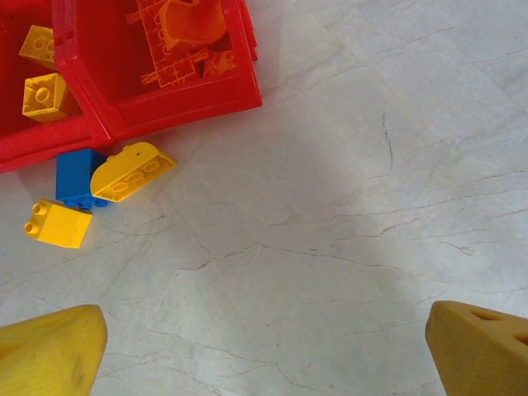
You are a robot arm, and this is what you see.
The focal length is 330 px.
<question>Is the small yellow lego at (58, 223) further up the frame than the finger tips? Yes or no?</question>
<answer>Yes</answer>
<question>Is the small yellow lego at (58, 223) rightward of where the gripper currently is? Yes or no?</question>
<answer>No</answer>
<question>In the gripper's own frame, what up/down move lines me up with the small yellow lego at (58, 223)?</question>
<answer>2.4 inches down</answer>
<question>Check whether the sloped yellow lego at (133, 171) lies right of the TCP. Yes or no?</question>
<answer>No</answer>
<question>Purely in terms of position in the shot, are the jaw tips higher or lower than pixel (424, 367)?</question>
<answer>Higher</answer>
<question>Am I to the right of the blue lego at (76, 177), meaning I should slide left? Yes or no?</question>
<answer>Yes</answer>
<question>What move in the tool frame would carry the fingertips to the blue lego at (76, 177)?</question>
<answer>5.8 inches left, then 1.0 inches down, then 6.6 inches forward</answer>
